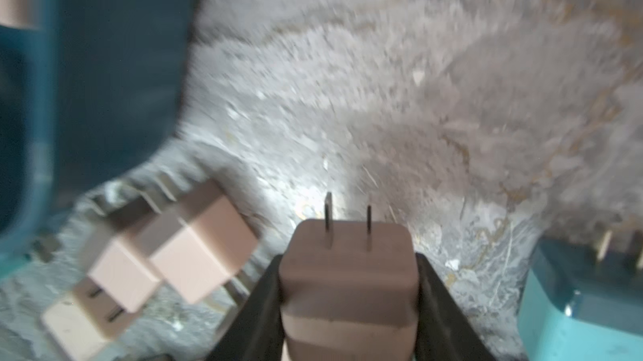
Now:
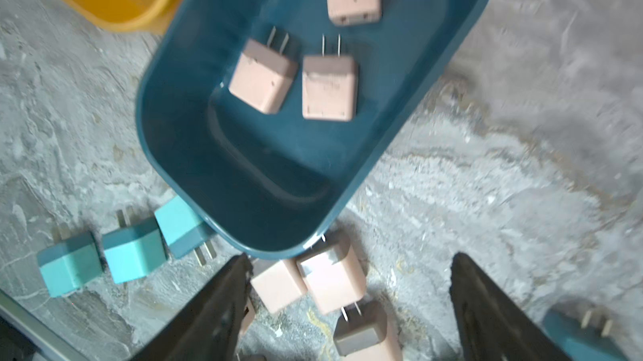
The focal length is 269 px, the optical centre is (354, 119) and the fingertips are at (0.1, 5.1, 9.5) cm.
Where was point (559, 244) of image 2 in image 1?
[547, 126]
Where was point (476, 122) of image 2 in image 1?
out of view
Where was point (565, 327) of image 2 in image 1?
[568, 266]
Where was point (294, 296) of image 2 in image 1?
[149, 285]
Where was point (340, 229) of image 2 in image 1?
[211, 178]
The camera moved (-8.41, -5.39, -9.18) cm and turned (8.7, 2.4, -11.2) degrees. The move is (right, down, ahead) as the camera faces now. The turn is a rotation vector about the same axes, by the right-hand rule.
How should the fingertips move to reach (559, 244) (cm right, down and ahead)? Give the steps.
Match in image 1: (547, 126)
Lens distortion: small, but non-square pixels can throw off triangulation
Depth by eye ≈ 20.4 cm
Right of the camera ≈ 15.6 cm
Down from the camera ≈ 8.9 cm
Offset = (right, down, depth) − fingertips = (15.6, 8.9, 20.4) − (0.1, 5.1, 9.5) = (15.5, 3.8, 10.9) cm
If I closed now, would that point be between the fingertips? no
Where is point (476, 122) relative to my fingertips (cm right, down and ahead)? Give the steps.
Match in image 1: out of view, so can't triangulate
Depth by eye ≈ 21.6 cm
Right of the camera = (x − centre x) × depth / focal length = (476 − 354) × 21.6 / 269 = 9.8 cm
Down from the camera = (y − centre y) × depth / focal length = (122 − 119) × 21.6 / 269 = 0.2 cm
Offset = (right, down, depth) − fingertips = (9.8, 0.2, 21.6) − (0.1, 5.1, 9.5) = (9.7, -4.9, 12.1) cm
If I closed now, would that point be between the fingertips? no
